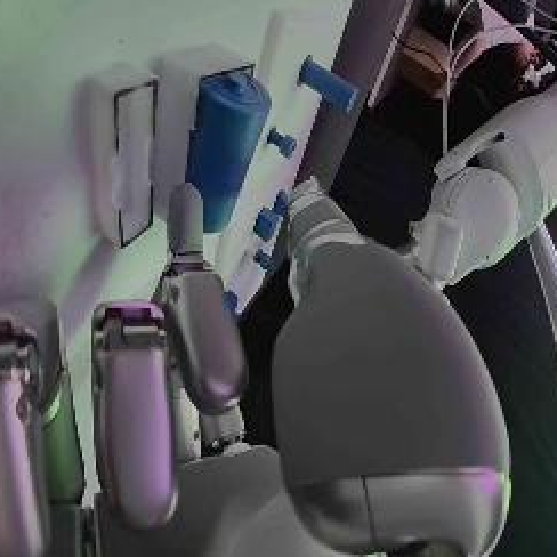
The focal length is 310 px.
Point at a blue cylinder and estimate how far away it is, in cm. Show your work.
Location: (227, 135)
Edges: (190, 143), (251, 154)
Apparent size = sqrt((251 - 190)^2 + (154 - 143)^2) = 62 px
Physical size ≈ 2.5 cm
Distance from the camera = focal length * physical size / apparent size = 310 * 2.5 / 62 = 12.5 cm
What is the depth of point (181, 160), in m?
0.122
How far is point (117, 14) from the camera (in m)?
0.079
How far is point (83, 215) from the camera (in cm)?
10.8
